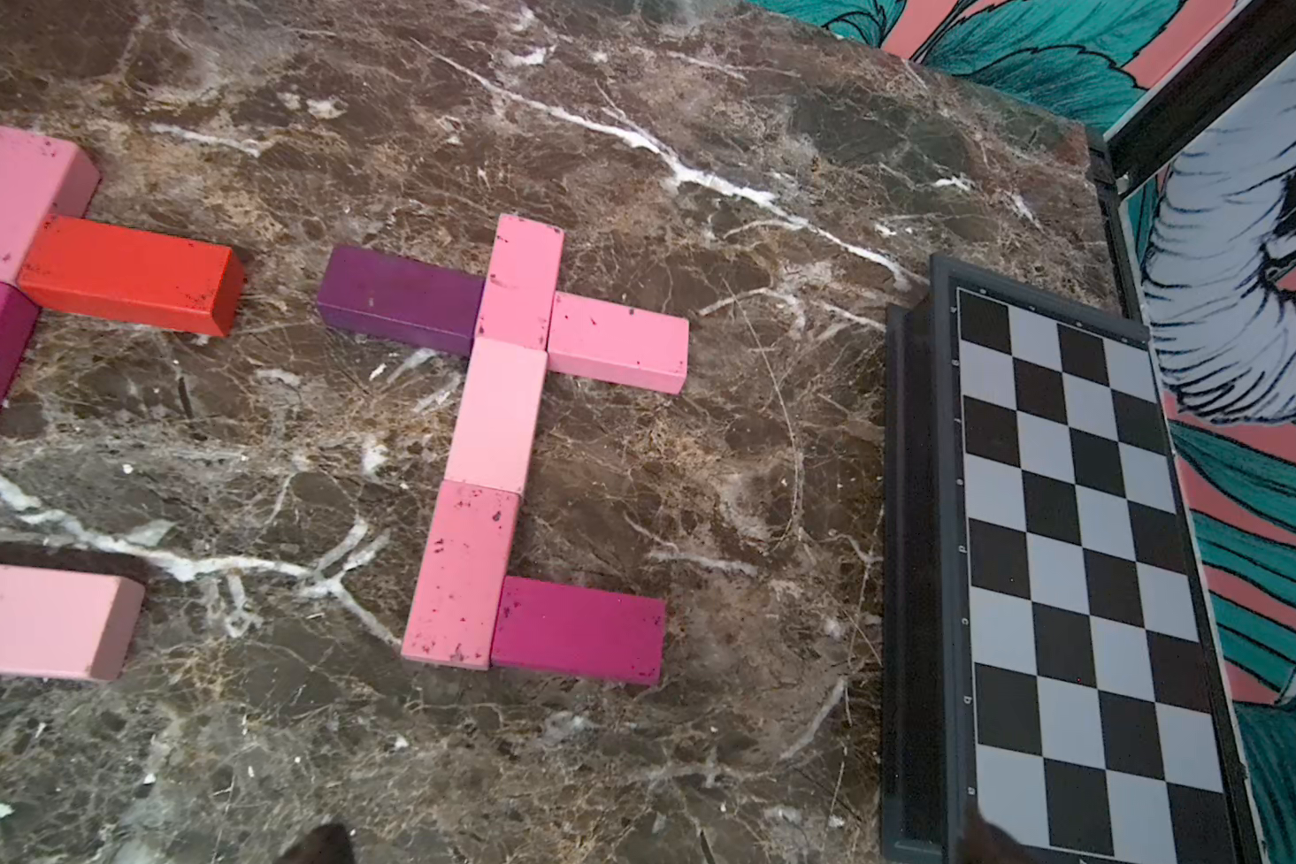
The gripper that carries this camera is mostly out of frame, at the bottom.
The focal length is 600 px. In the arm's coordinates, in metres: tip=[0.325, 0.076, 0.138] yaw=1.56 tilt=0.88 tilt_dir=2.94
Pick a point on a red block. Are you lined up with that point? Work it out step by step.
Red block: pixel (101, 270)
Where the gripper would land if it went straight down: (575, 810)
Gap right in the picture ≈ -0.183 m
Gap up in the picture ≈ 0.166 m
Picture right, in the arm's axes = (cos(yaw), sin(yaw)) = (cos(1.56), sin(1.56)) = (0.011, 1.000)
Picture up, in the arm's axes = (-sin(yaw), cos(yaw)) = (-1.000, 0.011)
Move = gap right * picture right + gap up * picture up = -0.183 * (0.011, 1.000) + 0.166 * (-1.000, 0.011) = (-0.168, -0.181) m
New position = tip + move = (0.325, 0.076) + (-0.168, -0.181) = (0.157, -0.105) m
Distance to move = sqrt((-0.168)^2 + (-0.181)^2) = 0.247 m
Lined up (within 0.02 m)? 0.247 >= 0.02, so no
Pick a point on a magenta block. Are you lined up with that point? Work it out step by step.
Magenta block: pixel (572, 631)
Where the gripper would land if it went straight down: (575, 810)
Gap right in the picture ≈ -0.006 m
Gap up in the picture ≈ 0.056 m
Picture right, in the arm's axes = (cos(yaw), sin(yaw)) = (cos(1.56), sin(1.56)) = (0.011, 1.000)
Picture up, in the arm's axes = (-sin(yaw), cos(yaw)) = (-1.000, 0.011)
Move = gap right * picture right + gap up * picture up = -0.006 * (0.011, 1.000) + 0.056 * (-1.000, 0.011) = (-0.056, -0.005) m
New position = tip + move = (0.325, 0.076) + (-0.056, -0.005) = (0.269, 0.071) m
Distance to move = sqrt((-0.056)^2 + (-0.005)^2) = 0.056 m
Lined up (within 0.02 m)? 0.056 >= 0.02, so no
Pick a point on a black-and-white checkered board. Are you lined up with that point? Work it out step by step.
Black-and-white checkered board: pixel (1097, 778)
Where the gripper would land if it went straight down: (575, 810)
Gap right in the picture ≈ 0.190 m
Gap up in the picture ≈ 0.012 m
Picture right, in the arm's axes = (cos(yaw), sin(yaw)) = (cos(1.56), sin(1.56)) = (0.011, 1.000)
Picture up, in the arm's axes = (-sin(yaw), cos(yaw)) = (-1.000, 0.011)
Move = gap right * picture right + gap up * picture up = 0.190 * (0.011, 1.000) + 0.012 * (-1.000, 0.011) = (-0.010, 0.190) m
New position = tip + move = (0.325, 0.076) + (-0.010, 0.190) = (0.315, 0.266) m
Distance to move = sqrt((-0.010)^2 + 0.190^2) = 0.190 m
Lined up (within 0.02 m)? 0.190 >= 0.02, so no
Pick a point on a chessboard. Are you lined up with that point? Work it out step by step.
Chessboard: pixel (1056, 708)
Where the gripper would land if it went straight down: (575, 810)
Gap right in the picture ≈ 0.177 m
Gap up in the picture ≈ 0.034 m
Picture right, in the arm's axes = (cos(yaw), sin(yaw)) = (cos(1.56), sin(1.56)) = (0.011, 1.000)
Picture up, in the arm's axes = (-sin(yaw), cos(yaw)) = (-1.000, 0.011)
Move = gap right * picture right + gap up * picture up = 0.177 * (0.011, 1.000) + 0.034 * (-1.000, 0.011) = (-0.032, 0.177) m
New position = tip + move = (0.325, 0.076) + (-0.032, 0.177) = (0.293, 0.253) m
Distance to move = sqrt((-0.032)^2 + 0.177^2) = 0.180 m
Lined up (within 0.02 m)? 0.180 >= 0.02, so no
